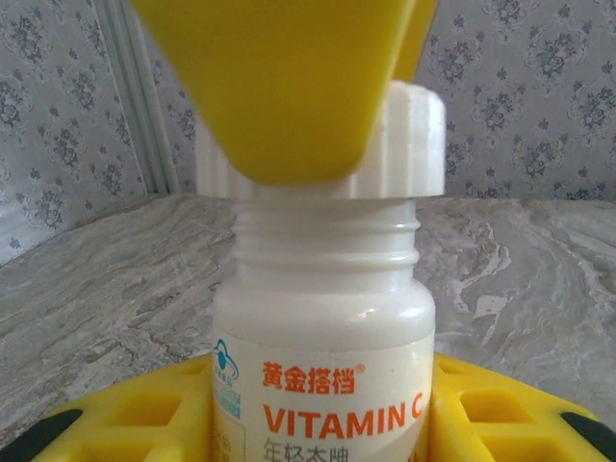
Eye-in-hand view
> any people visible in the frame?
No, there are no people in view.
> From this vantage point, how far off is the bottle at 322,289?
around 58 mm
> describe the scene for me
A white vitamin C bottle with orange lettering stands in the center on a grey marble-patterned surface. Yellow gripper parts show at the top and on both lower sides. Behind it is a wall with pale floral wallpaper.
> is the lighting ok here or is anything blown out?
It's soft, slightly dim light, and nothing important is blown out.
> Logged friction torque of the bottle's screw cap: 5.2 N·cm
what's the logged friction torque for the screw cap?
5.2 N·cm
